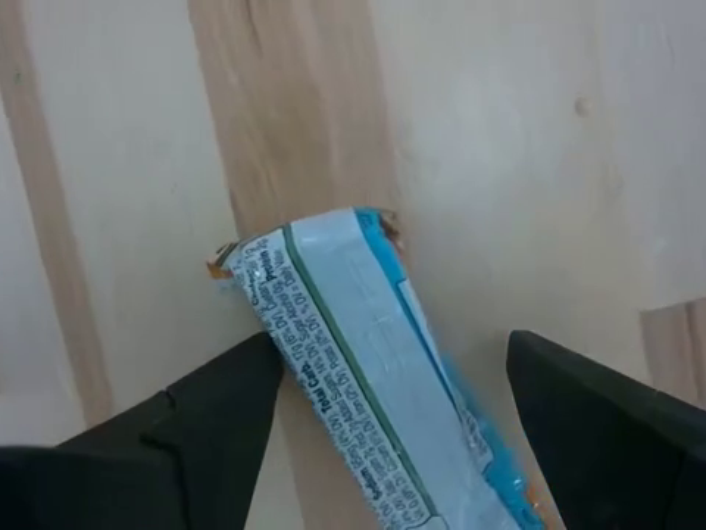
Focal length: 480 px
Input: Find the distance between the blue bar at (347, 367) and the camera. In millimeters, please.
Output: 96 millimetres
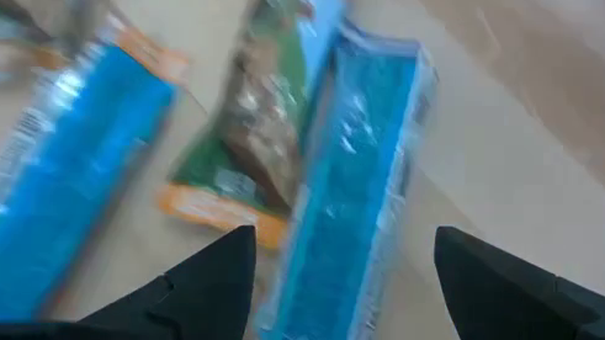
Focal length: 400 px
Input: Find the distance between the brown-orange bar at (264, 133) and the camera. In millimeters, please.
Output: 126 millimetres
